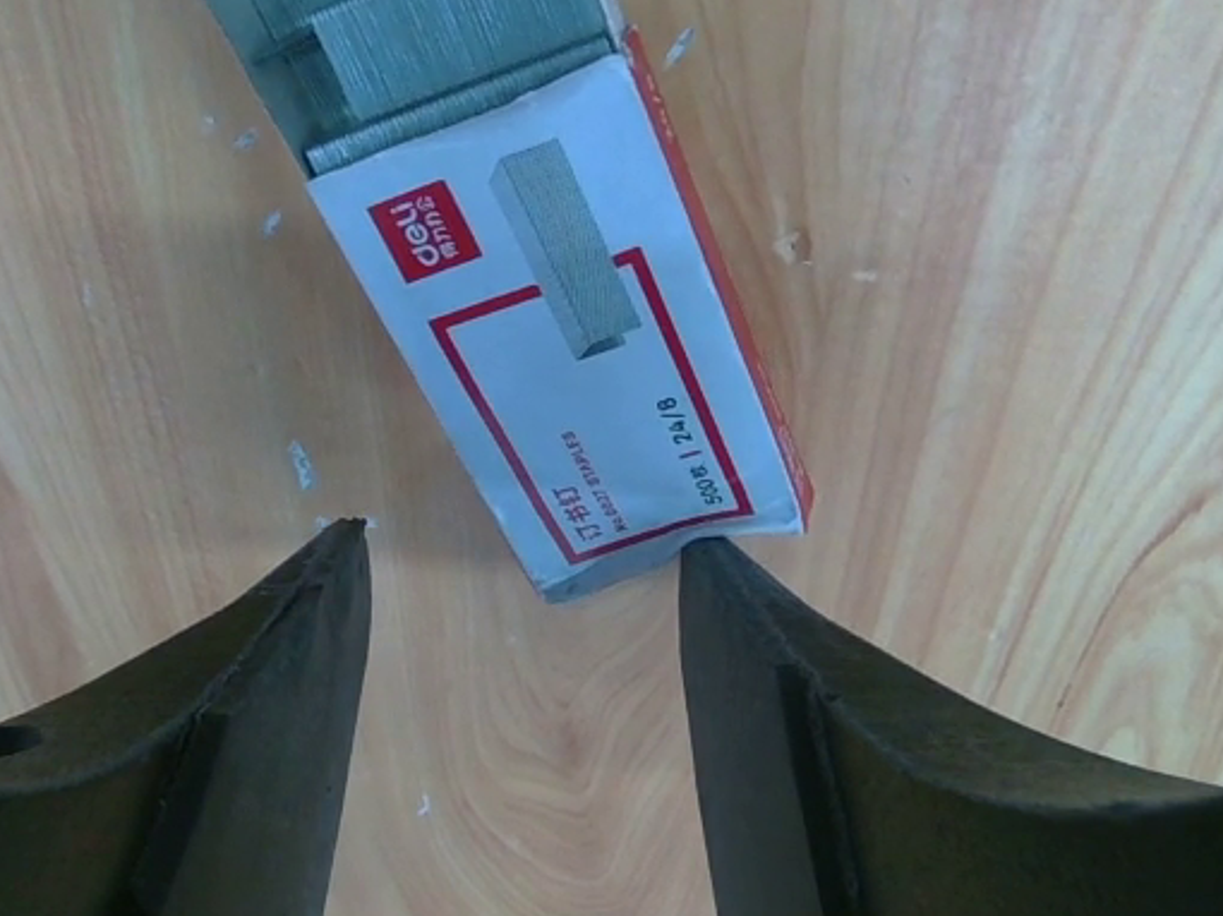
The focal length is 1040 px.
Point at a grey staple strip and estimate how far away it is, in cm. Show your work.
Location: (559, 233)
Endpoints: (521, 153), (608, 348)
Apparent size = √((608 - 521)² + (348 - 153)²) = 214 px
Actual size ≈ 2.5 cm
Depth = focal length · actual size / apparent size = 1040 · 2.5 / 214 = 12.1 cm
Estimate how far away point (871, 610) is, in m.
0.156
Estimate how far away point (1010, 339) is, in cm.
12.9
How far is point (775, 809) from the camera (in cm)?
9.1
